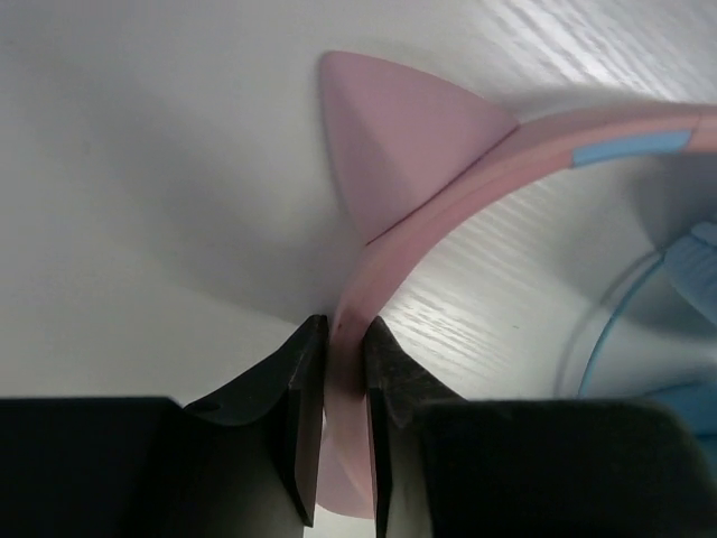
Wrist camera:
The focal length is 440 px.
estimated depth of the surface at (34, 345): 149 mm
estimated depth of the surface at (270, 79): 113 mm
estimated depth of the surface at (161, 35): 107 mm
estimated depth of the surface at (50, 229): 130 mm
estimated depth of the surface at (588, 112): 117 mm
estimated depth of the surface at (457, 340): 155 mm
